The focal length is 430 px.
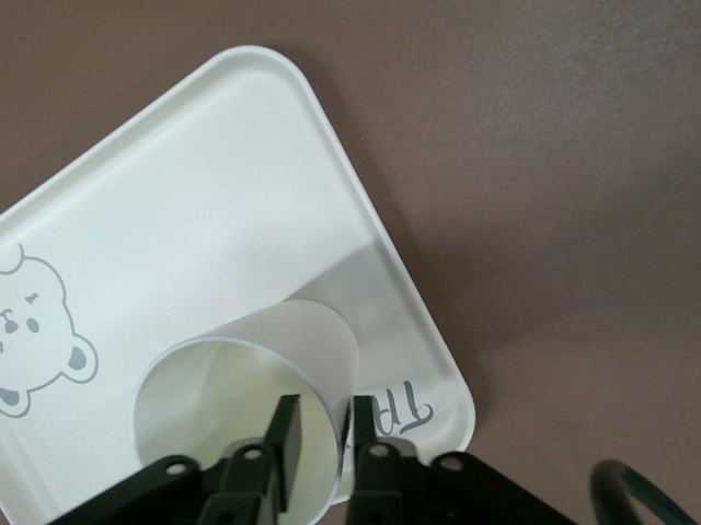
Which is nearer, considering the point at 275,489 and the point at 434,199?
the point at 275,489

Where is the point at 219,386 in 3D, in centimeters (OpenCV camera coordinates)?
(-5.7, 5.3, 18.2)

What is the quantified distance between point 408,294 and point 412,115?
0.081m

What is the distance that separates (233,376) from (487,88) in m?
0.168

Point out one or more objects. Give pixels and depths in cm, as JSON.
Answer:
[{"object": "tray", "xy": [165, 218], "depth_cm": 21.4}, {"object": "cup", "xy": [218, 427], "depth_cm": 17.3}]

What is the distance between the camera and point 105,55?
21.0 cm

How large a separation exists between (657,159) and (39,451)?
0.369 meters

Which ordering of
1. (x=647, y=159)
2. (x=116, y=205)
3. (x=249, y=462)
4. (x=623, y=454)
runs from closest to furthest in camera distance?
1. (x=249, y=462)
2. (x=647, y=159)
3. (x=623, y=454)
4. (x=116, y=205)

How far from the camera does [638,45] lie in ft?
0.544

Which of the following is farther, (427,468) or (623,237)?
(623,237)

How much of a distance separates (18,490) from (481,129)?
348 millimetres

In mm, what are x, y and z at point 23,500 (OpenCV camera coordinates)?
(-212, 152, 271)

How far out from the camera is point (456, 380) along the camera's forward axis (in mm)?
199

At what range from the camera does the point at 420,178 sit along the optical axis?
0.192 meters

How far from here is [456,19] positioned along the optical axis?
0.177 metres

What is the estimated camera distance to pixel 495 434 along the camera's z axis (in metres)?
0.208

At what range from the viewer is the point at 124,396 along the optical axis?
24.1 centimetres

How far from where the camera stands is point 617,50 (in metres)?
0.167
